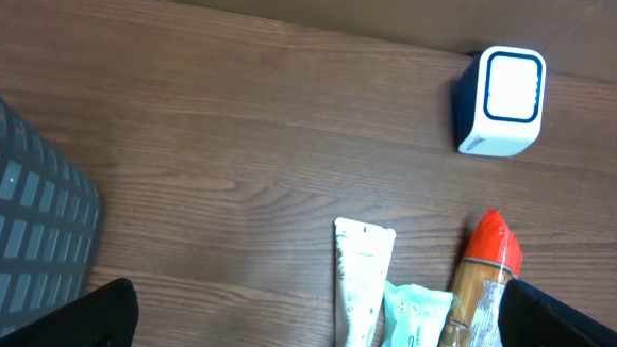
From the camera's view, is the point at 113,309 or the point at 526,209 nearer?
the point at 113,309

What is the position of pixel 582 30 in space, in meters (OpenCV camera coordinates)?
(0.370, -0.194, 0.458)

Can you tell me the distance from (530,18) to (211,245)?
507mm

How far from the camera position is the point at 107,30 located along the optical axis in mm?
488

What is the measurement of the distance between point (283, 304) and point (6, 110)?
309 millimetres

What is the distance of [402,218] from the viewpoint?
0.443 m

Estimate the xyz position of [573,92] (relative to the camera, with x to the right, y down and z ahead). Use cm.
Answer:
(41.5, -12.7, 52.9)

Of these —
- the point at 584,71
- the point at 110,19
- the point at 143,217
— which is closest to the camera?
the point at 143,217

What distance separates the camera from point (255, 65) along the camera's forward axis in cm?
49.2

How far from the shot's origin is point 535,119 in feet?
1.404

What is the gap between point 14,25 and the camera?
478mm

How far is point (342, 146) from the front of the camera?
466mm

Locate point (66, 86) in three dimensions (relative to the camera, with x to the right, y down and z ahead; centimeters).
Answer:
(-31.9, -11.4, 45.7)

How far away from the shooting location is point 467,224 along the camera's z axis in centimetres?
44.8

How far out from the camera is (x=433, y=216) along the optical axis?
0.447 m

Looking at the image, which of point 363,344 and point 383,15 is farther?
point 383,15

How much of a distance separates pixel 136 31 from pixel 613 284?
732 mm

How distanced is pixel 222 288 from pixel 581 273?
1.506ft

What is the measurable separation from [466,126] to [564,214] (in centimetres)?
18.8

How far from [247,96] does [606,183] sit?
52.8 cm

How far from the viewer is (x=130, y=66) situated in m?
0.474

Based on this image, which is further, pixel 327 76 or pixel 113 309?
pixel 327 76

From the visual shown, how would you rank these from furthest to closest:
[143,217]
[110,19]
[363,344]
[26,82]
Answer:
[110,19]
[26,82]
[143,217]
[363,344]
